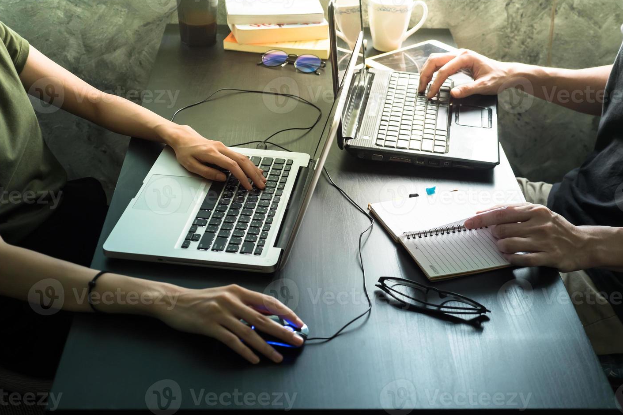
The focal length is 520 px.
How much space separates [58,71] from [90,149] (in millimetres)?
679

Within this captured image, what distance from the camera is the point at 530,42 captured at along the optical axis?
1.62 metres

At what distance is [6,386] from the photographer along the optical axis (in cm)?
96

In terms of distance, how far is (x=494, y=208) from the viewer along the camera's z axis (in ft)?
2.90

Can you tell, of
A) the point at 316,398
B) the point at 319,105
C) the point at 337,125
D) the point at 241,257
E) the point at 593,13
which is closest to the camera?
the point at 316,398

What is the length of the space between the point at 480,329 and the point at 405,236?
0.64 feet

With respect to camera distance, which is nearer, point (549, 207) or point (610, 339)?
point (610, 339)

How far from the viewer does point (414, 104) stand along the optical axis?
1186 millimetres

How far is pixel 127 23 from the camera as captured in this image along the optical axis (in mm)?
1579

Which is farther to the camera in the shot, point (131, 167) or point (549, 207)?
point (549, 207)

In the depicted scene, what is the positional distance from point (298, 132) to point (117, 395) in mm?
670

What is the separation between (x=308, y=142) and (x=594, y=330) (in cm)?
67

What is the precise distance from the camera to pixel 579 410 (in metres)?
0.63

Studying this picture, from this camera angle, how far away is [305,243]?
0.86 m

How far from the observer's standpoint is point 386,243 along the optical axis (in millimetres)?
865

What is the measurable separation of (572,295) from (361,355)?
568 mm

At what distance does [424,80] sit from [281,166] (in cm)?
46

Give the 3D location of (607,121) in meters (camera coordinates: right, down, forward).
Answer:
(0.65, -0.19, 1.16)

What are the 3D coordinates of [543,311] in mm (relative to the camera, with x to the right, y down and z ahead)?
(332, 149, 749)

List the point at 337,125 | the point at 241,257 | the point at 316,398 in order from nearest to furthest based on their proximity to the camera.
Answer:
the point at 316,398 < the point at 241,257 < the point at 337,125

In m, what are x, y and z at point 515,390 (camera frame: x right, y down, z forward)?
(0.25, 0.23, 0.65)

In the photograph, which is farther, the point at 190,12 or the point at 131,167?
the point at 190,12

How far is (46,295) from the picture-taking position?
75cm
